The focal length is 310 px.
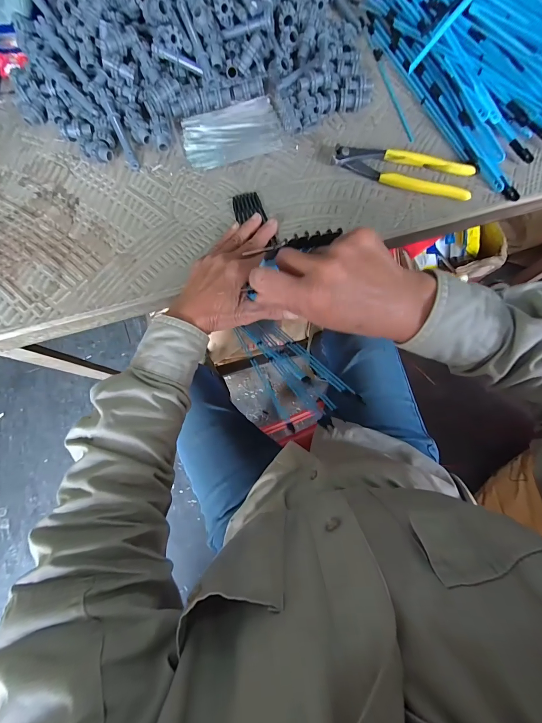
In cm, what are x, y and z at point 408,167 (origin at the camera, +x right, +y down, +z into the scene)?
(16.9, -23.8, 38.3)

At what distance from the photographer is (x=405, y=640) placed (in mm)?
147

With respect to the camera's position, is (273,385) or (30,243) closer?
(30,243)

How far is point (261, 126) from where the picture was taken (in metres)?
0.40

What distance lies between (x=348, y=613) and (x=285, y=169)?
436 millimetres

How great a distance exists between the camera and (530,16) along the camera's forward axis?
35.4 centimetres

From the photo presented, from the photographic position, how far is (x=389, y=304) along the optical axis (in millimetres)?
231

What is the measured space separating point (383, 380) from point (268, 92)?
1.419ft

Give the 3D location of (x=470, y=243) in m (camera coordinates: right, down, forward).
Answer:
(0.609, -0.360, 0.952)

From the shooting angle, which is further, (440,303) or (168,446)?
(168,446)

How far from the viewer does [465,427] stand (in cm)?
115.1

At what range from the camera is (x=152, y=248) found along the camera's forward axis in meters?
0.37

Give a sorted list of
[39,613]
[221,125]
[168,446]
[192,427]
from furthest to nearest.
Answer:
[192,427] > [221,125] > [168,446] > [39,613]

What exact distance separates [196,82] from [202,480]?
54.9 centimetres

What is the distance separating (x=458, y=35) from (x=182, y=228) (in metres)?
0.40

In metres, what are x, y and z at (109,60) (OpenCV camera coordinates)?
(-0.194, -0.361, 0.374)

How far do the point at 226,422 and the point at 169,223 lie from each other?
12.34 inches

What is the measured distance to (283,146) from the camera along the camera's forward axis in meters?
0.40

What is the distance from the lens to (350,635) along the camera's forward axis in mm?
157

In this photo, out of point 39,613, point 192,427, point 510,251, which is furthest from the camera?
point 510,251

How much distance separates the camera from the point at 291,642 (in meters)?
0.16

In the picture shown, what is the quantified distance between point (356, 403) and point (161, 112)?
48.1 cm

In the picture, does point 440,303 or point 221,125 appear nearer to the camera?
point 440,303
